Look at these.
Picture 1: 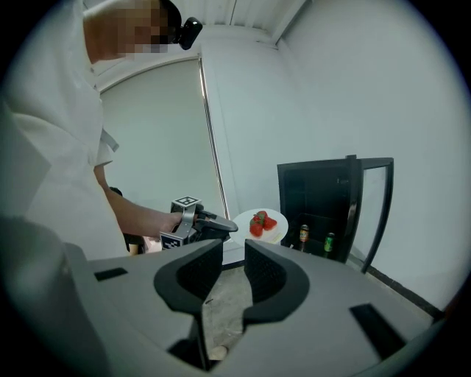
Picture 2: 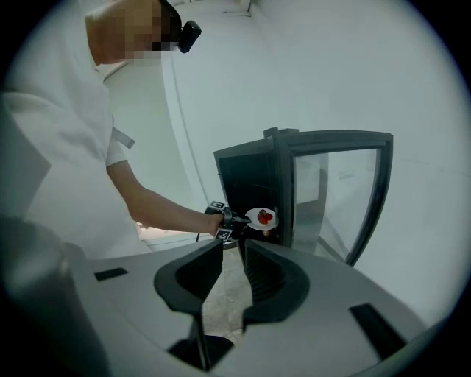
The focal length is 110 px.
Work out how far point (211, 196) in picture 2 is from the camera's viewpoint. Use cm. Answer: 101.3
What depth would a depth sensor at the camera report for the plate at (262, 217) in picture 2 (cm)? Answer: 47.0
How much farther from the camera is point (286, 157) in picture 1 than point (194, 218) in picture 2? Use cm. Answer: 70.8
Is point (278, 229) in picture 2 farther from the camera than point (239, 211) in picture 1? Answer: Nope
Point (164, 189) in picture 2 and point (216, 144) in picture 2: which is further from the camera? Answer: point (164, 189) in picture 2
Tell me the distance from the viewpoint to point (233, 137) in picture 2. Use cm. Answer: 88.3
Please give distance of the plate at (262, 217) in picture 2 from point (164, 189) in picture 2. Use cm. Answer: 111.3
